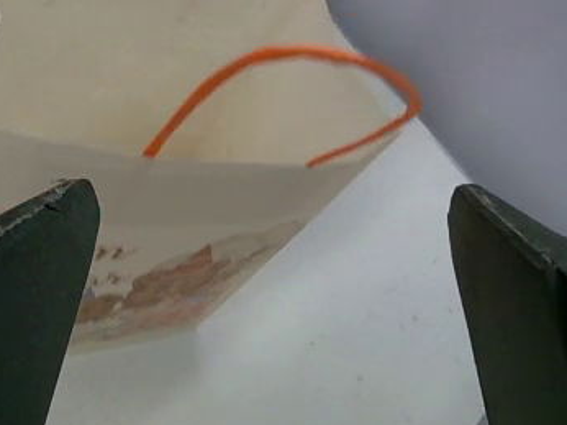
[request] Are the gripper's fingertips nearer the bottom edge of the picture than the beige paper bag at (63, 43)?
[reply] yes
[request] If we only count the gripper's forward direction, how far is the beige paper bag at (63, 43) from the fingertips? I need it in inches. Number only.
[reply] 6.8
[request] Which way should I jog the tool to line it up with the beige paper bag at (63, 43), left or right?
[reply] left
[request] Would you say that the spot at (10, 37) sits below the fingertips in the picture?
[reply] no
